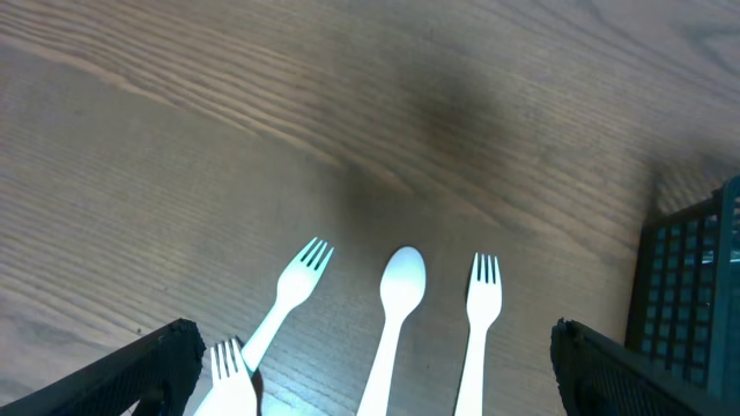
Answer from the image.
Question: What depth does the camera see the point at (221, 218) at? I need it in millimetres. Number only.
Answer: 296

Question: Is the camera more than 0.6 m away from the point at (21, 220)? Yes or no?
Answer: no

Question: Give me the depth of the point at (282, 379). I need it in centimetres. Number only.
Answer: 27.2

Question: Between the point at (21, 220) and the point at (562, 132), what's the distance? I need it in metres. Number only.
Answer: 0.448

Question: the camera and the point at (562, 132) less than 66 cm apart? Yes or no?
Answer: yes

